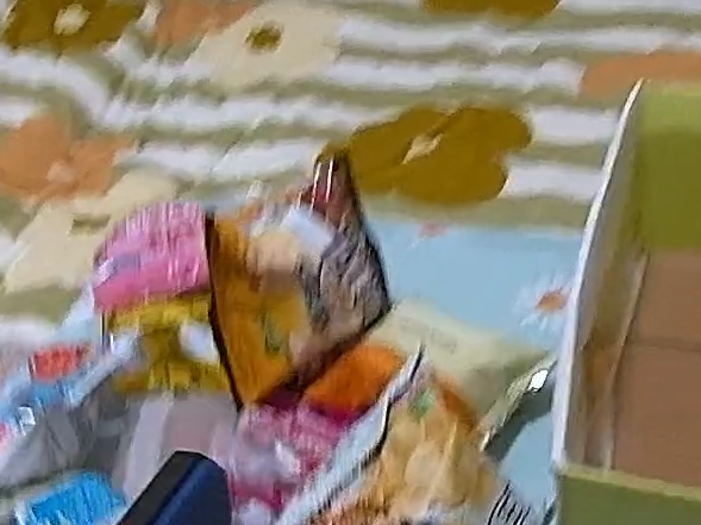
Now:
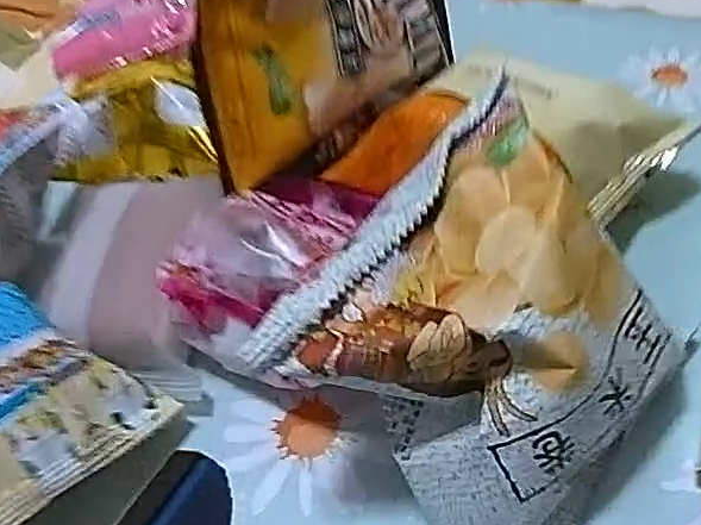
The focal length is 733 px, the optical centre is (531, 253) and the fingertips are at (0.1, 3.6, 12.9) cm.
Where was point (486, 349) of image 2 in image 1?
out of view
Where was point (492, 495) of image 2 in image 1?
out of view
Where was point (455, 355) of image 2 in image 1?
out of view
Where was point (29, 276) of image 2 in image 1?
[100, 463]
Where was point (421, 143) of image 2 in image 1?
[370, 388]
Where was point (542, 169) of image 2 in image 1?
[443, 420]
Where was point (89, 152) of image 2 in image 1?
[130, 370]
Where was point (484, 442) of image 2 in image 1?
out of view
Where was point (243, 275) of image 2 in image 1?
[260, 473]
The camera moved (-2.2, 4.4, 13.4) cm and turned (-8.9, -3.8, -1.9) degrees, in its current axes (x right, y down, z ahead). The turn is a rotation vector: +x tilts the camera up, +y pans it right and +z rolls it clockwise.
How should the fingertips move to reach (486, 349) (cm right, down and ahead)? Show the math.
Match in image 1: out of view, so can't triangulate
Depth by eye: about 17.2 cm
Right of the camera = (x - centre x) * depth / focal length = (486 - 531) * 17.2 / 733 = -1.1 cm
Down from the camera = (y - centre y) * depth / focal length = (349 - 253) * 17.2 / 733 = 2.3 cm
Offset = (right, down, depth) - fingertips = (-1.1, 2.3, 17.2) - (0.1, 3.6, 12.9) = (-1.2, -1.3, 4.3) cm
Between the fingers? no
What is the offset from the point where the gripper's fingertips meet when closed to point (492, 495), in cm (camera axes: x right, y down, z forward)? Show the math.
Match in image 1: out of view, so can't triangulate
Depth by eye: about 18.7 cm
Right of the camera: about -1.1 cm
Down from the camera: about 6.4 cm
Offset = (right, down, depth) - fingertips = (-1.1, 6.4, 18.7) - (0.1, 3.6, 12.9) = (-1.2, 2.8, 5.8) cm
Between the fingers? no
